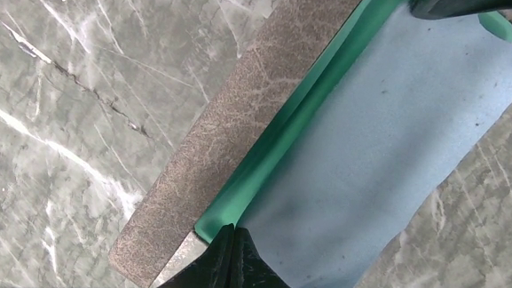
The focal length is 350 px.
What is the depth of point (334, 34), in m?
0.089
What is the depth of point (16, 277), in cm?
20.4
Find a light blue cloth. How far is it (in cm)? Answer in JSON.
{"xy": [430, 84], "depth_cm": 14.9}
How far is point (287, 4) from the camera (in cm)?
8.8
